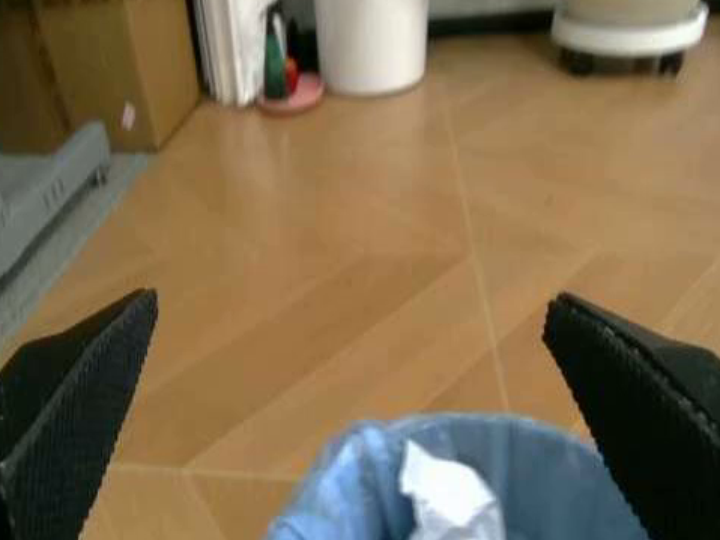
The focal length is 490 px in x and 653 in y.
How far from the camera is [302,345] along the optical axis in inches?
28.60

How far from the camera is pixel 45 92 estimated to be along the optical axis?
123.0 cm

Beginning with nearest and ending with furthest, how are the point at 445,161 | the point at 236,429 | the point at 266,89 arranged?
the point at 236,429 → the point at 445,161 → the point at 266,89

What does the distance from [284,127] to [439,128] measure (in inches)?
16.51

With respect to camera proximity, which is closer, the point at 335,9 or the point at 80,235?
the point at 80,235

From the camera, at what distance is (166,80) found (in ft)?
4.323

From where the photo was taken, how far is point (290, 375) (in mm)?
685

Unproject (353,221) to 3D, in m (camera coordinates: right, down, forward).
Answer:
(-0.015, -0.070, 0.980)

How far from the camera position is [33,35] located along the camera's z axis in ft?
3.838

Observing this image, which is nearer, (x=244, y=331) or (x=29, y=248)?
(x=244, y=331)

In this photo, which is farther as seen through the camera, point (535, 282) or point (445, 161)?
point (445, 161)

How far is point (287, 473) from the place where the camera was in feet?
1.868

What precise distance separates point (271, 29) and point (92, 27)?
465mm

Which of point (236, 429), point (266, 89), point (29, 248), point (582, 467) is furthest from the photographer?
point (266, 89)

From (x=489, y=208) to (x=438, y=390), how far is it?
42.4 cm

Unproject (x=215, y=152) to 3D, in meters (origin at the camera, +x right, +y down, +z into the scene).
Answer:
(-0.381, -0.231, 1.265)

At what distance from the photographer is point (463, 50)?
5.844ft

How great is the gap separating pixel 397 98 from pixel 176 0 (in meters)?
0.666

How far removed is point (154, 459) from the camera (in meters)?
0.585

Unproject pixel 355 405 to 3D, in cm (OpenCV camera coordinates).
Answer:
(-0.7, 13.4, 64.3)

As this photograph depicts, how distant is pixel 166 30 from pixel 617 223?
1.147m

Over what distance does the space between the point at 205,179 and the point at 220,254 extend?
0.293 m

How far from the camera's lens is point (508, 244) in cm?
90.4
